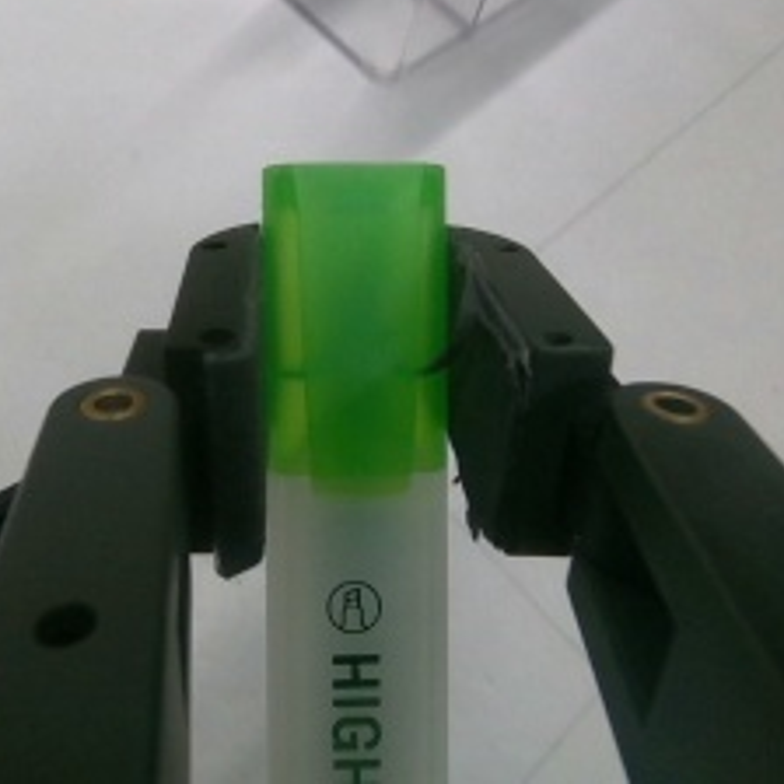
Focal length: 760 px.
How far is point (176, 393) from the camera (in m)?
0.083
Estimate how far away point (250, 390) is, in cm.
8.2
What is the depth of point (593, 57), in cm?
26.2
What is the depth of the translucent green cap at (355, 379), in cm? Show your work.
Physical span ≈ 4.4 cm
Opposite edges: (355, 166), (355, 495)
Span in the image = 495 − 166 = 329 px
Distance from the camera = focal length × physical span ÷ span in the image = 760 × 4.4 ÷ 329 = 10.2 cm
